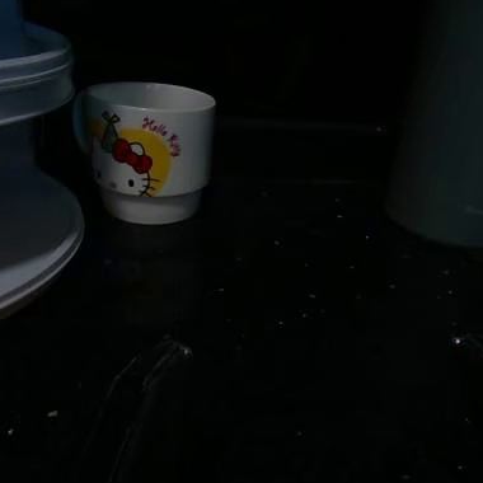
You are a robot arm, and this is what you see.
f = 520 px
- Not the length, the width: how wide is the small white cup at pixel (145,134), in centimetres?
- 8 centimetres.
